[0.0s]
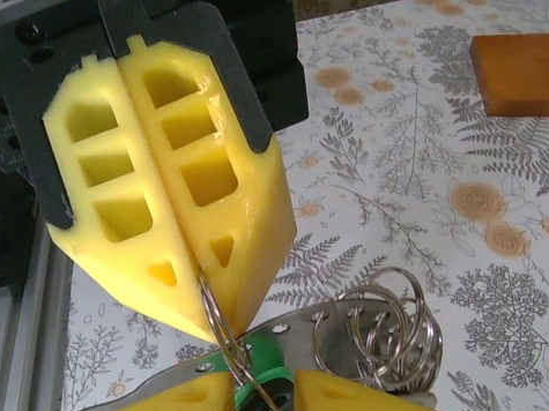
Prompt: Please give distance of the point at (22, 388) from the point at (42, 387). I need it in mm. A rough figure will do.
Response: Straight line: 13 mm.

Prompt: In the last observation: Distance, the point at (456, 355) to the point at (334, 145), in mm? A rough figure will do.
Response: 212 mm or so.

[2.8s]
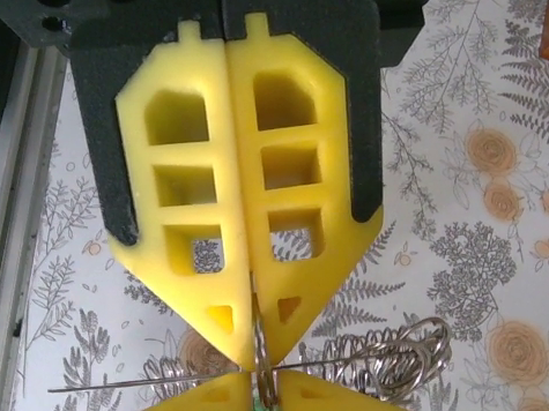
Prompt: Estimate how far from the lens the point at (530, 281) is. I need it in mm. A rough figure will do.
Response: Estimated at 309 mm.

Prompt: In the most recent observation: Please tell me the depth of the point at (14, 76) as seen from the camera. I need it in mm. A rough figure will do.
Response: It's about 324 mm away.

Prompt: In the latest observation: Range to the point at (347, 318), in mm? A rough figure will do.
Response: Somewhere near 285 mm.

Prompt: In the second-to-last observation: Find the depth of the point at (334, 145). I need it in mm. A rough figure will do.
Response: Somewhere near 417 mm.

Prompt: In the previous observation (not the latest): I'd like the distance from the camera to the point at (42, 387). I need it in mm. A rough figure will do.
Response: Estimated at 286 mm.

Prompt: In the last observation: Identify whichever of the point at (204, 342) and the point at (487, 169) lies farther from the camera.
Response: The point at (487, 169) is further away.

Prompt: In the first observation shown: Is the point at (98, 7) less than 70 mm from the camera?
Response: Nope

